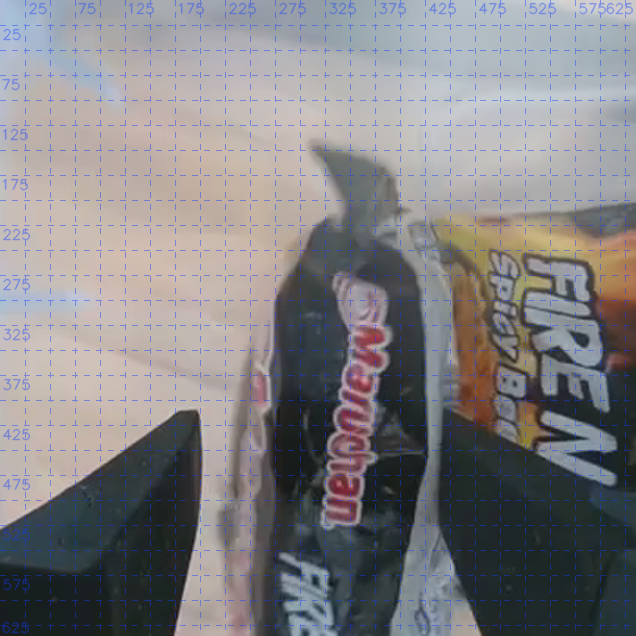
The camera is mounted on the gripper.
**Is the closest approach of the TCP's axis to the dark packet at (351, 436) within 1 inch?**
Yes

